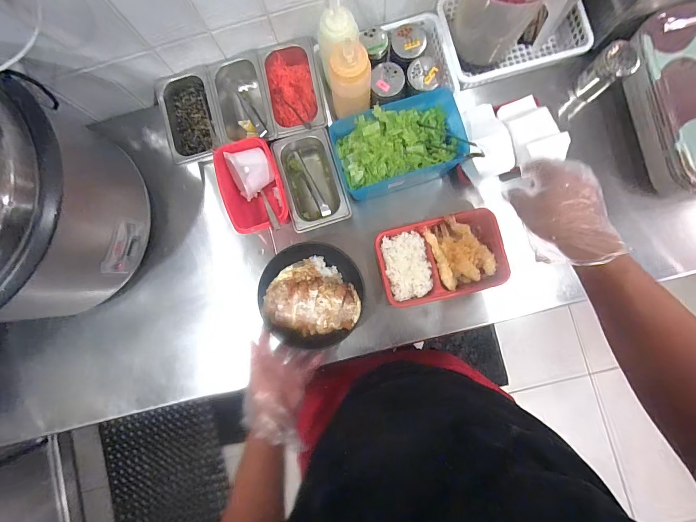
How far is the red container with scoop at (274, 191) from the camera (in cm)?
63.7
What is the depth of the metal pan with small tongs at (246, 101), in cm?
65.2
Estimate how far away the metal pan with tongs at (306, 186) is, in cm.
63.2
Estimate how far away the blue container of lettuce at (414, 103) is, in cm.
59.8
